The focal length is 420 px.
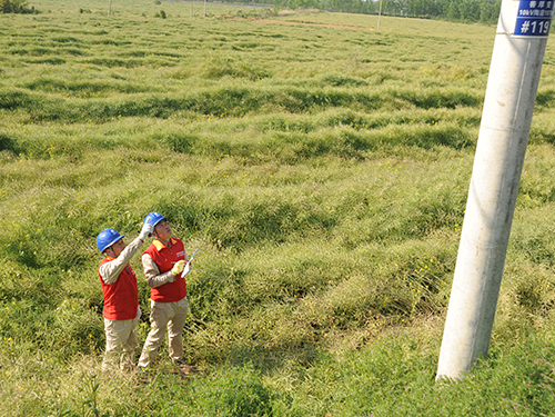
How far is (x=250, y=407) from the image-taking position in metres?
4.06

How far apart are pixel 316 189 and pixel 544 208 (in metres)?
4.62

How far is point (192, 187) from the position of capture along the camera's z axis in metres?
8.59

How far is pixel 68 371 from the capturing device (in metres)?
4.58

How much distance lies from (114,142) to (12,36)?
888 inches

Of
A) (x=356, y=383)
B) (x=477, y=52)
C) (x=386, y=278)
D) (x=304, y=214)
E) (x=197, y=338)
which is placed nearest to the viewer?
(x=356, y=383)

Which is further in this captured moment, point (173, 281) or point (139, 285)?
point (139, 285)

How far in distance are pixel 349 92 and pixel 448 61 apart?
51.9ft

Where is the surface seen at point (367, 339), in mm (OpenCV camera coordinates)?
(1144, 1669, 5456)

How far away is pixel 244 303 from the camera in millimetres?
5989

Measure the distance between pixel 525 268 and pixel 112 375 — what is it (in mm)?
5773

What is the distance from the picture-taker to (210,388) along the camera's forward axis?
4070mm

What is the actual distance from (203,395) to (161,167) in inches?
275

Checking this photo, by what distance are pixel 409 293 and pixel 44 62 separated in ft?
72.0

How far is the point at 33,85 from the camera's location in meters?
15.3

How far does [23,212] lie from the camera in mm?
7203

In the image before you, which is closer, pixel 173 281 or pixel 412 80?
pixel 173 281

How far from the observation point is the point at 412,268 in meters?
6.65

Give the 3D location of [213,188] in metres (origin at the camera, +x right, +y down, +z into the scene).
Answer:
(-1.38, -0.43, 9.00)

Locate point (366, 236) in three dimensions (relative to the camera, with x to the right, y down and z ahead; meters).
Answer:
(1.62, 0.51, 7.83)

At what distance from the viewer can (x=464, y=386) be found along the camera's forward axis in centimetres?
357

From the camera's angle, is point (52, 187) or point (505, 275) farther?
point (52, 187)

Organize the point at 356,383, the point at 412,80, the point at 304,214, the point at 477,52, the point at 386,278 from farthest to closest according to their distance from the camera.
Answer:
the point at 477,52, the point at 412,80, the point at 304,214, the point at 386,278, the point at 356,383
